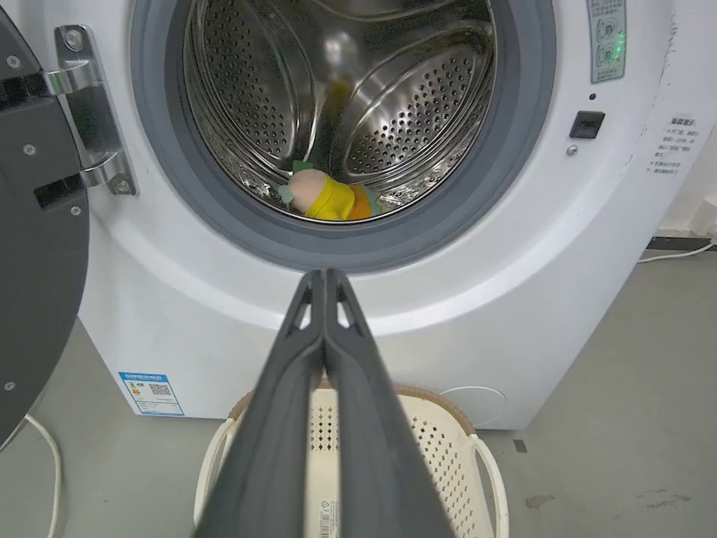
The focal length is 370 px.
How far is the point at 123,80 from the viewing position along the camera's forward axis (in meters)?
0.301

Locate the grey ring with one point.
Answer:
[425,235]

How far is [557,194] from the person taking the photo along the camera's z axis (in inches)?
14.31

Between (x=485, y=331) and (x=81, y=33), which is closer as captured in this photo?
(x=81, y=33)

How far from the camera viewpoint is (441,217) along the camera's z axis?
1.266 ft

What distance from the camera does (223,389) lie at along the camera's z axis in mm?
508

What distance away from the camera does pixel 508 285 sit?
40.6cm

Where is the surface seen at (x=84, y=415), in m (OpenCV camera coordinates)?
(-0.468, 0.250, 0.577)

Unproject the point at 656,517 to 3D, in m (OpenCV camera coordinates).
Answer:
(0.437, 0.363, 0.520)

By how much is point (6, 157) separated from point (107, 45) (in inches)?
4.75

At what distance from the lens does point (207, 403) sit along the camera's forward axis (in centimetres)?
52.8

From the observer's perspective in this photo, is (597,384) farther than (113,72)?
Yes

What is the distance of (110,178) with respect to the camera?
325 mm

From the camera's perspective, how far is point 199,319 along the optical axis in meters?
0.432

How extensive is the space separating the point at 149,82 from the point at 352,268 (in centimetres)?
25.5

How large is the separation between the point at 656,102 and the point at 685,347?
0.729 metres

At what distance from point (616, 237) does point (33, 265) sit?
52.7 centimetres

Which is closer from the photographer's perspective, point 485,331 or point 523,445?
point 485,331
